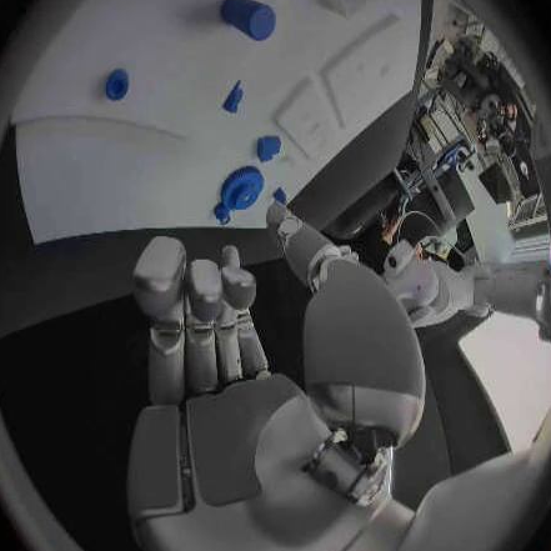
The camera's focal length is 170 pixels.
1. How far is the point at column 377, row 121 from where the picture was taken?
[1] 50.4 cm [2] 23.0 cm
2
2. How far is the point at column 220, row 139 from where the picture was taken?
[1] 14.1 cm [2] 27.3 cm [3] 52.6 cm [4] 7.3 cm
1
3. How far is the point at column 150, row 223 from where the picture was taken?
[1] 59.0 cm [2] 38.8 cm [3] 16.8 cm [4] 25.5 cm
3
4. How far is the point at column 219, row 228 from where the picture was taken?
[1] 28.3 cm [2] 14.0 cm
1
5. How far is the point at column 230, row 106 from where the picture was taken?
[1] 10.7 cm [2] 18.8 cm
1
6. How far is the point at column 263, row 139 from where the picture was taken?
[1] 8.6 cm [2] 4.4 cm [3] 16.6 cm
3
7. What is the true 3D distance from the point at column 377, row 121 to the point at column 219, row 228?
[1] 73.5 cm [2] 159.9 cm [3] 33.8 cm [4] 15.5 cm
3
